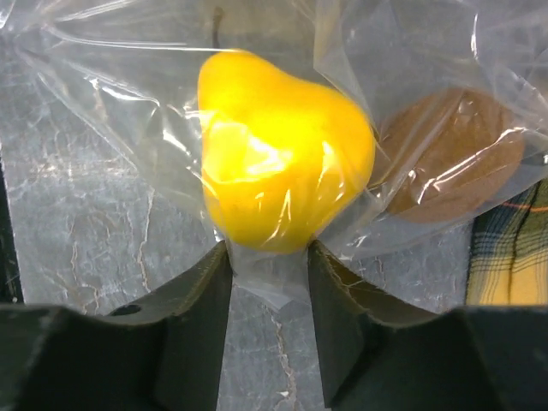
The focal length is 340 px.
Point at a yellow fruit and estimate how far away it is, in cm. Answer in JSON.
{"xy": [288, 156], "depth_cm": 11.3}
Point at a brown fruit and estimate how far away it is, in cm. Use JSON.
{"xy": [473, 154], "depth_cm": 18.1}
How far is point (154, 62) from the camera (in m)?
0.160
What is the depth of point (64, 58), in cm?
15.5
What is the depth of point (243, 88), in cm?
12.2
